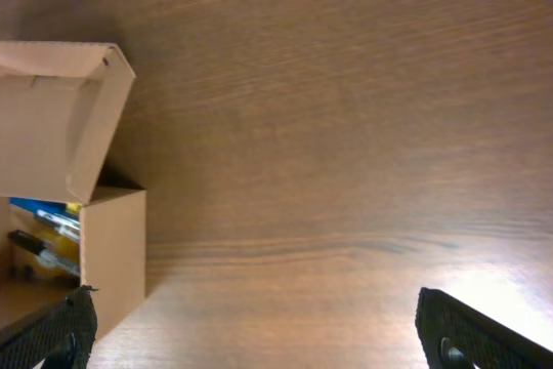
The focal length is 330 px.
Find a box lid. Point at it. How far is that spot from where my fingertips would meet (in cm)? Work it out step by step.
Where the fingertips would meet: pixel (258, 305), depth ≈ 9.5 cm
Box lid: pixel (31, 96), depth ≈ 33.2 cm
Forward = object depth - fingertip depth = 33.2 - 9.5 = 23.7 cm
Right of the fingertips ≈ -22.9 cm
Down from the fingertips ≈ -12.2 cm
Straight-line distance = √(forward² + right² + down²) = √(23.7² + (-22.9)² + (-12.2)²) = 35.1 cm
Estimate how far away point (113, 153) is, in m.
0.375
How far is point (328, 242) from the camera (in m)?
0.341
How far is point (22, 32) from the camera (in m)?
0.378
